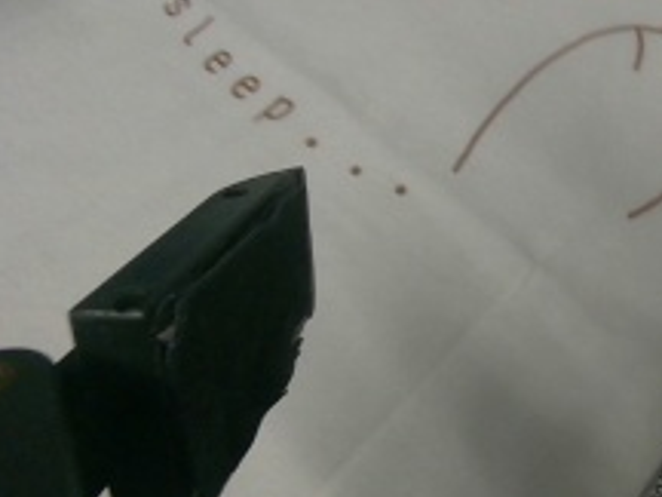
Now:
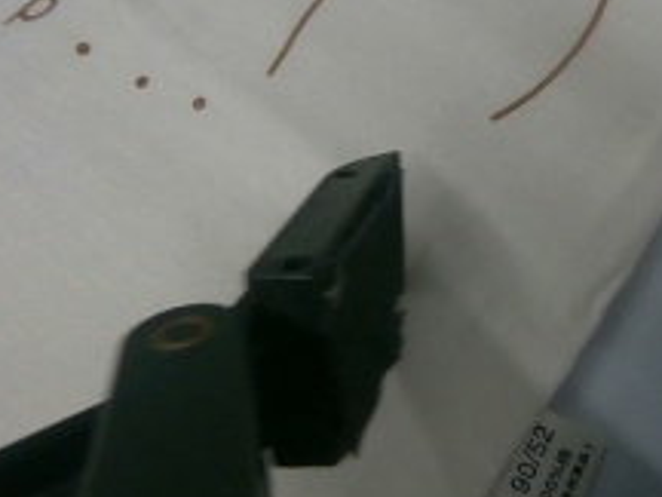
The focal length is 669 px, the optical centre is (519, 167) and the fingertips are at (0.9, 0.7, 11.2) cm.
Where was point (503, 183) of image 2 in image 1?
[637, 268]
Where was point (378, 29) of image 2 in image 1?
[538, 141]
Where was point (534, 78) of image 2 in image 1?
[661, 186]
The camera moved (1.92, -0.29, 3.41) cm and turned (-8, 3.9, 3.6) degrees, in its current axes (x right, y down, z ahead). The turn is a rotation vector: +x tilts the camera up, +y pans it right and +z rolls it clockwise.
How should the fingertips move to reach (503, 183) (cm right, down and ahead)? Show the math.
Same point in image 1: (637, 268)
Lens distortion: small
Corrected for the turn = (637, 268) rotated by (8, -3.9, -3.6) degrees = (593, 167)
Parallax in x = 593 - 503 = 90 px
Pixels from centre = 593 - 519 = 74 px
Depth = (focal length * move right - pixels from centre * move ahead) / parallax = (669 * 1.92 - 74 * 3.41) / 90 = (1284.48 - 252.34) / 90 = 1032.14 / 90 = 11.5 cm
Right of the camera = (x - centre x) * depth / focal length = (503 - 519) * 11.5 / 669 = -0.3 cm
Down from the camera = (y - centre y) * depth / focal length = (183 - 167) * 11.5 / 669 = 0.3 cm
From the fingertips = (right, down, depth) - fingertips = (-0.3, 0.3, 11.5) - (0.9, 0.7, 11.2) = (-1.2, -0.4, 0.3) cm
Would closing now pinch that exact spot? yes
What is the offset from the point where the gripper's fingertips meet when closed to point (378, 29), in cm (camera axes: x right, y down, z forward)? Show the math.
Same point in image 1: (538, 141)
Lens distortion: small
Corrected for the turn = (538, 141) rotated by (8, -3.9, -3.6) degrees = (488, 47)
Parallax in x = 488 - 378 = 110 px
Pixels from centre = 488 - 519 = -31 px
Depth = (focal length * move right - pixels from centre * move ahead) / parallax = (669 * 1.92 - (-31) * 3.41) / 110 = (1284.48 - (-105.71)) / 110 = 1390.19 / 110 = 12.6 cm
Right of the camera = (x - centre x) * depth / focal length = (378 - 519) * 12.6 / 669 = -2.7 cm
Down from the camera = (y - centre y) * depth / focal length = (29 - 167) * 12.6 / 669 = -2.6 cm
From the fingertips = (right, down, depth) - fingertips = (-2.7, -2.6, 12.6) - (0.9, 0.7, 11.2) = (-3.6, -3.3, 1.4) cm
Would closing now pinch that exact spot? no
